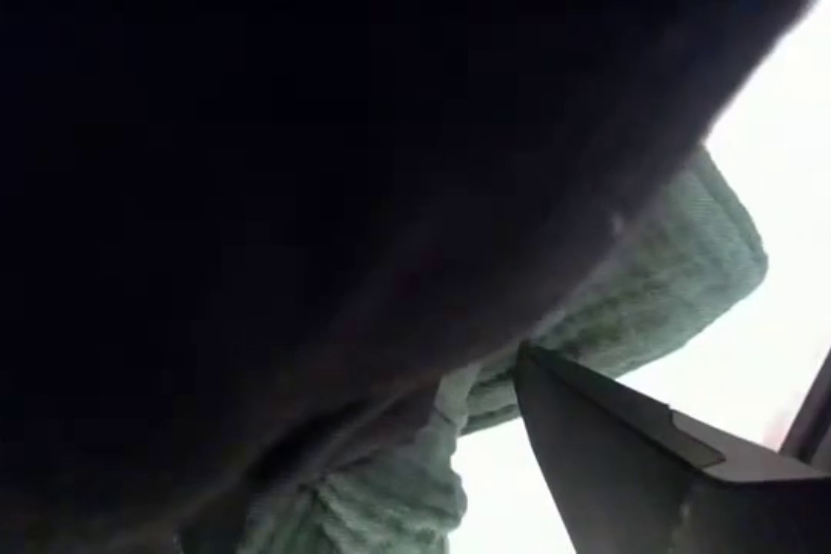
Given the gripper's current pointing direction, how far ahead of the fingertips is the cloth at x=644, y=297?
0.7 centimeters.
The cloth at x=644, y=297: lateral and vertical shift needed to align the TCP?
5.6 centimeters to the right, 1.3 centimeters up.
